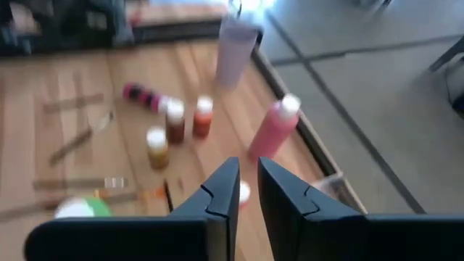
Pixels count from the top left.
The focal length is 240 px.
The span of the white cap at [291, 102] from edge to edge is 29 mm.
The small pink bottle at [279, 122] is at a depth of 364 mm.
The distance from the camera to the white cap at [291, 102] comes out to 347 mm.
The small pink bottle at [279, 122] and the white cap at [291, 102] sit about 37 mm from each other.
